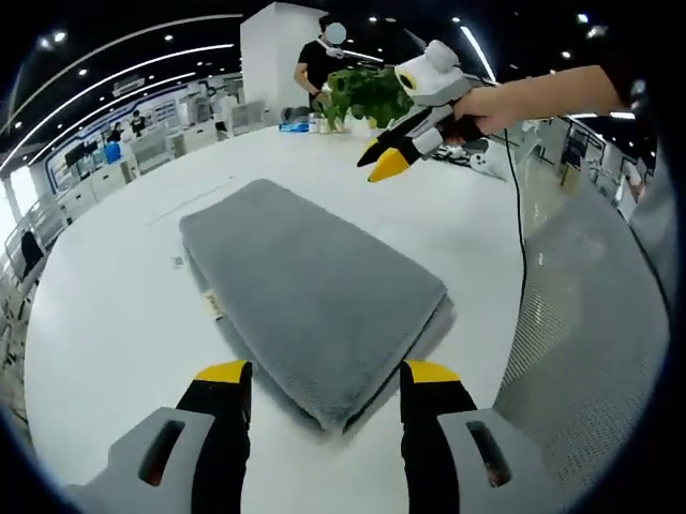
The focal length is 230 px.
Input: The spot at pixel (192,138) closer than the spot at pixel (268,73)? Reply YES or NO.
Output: YES
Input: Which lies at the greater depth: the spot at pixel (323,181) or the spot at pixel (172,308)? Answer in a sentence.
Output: Of the spot at pixel (323,181) and the spot at pixel (172,308), the camera is farther from the spot at pixel (323,181).
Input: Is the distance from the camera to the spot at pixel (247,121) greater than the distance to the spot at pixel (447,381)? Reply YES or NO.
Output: YES
